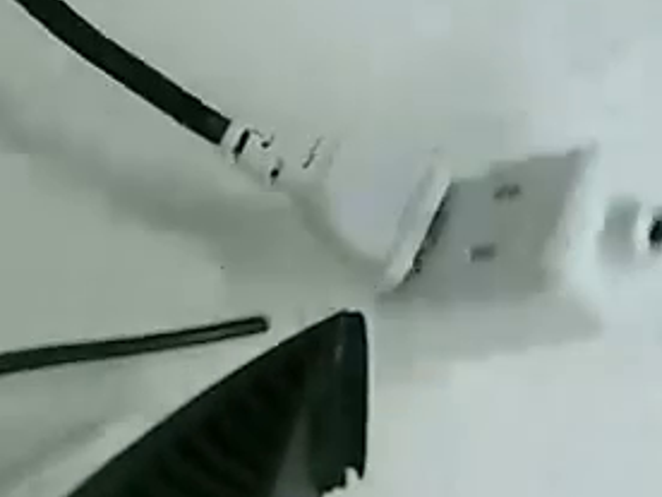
Can you tell if the point at (646, 178) is more than 4.2 inches away from the camera? True or false? -> True.
How much is the distance from the point at (464, 111) to the point at (483, 78), in inches? -> Straight line: 0.3 inches.
Checking: how far is the point at (277, 310) from my camera right now, in inches? -> About 8.4 inches.
Find the depth of the point at (622, 82). (in inches) -> Looks like 8.8 inches.
Tell me the distance between the camera and the point at (231, 332). (in inches) -> Around 8.4 inches.
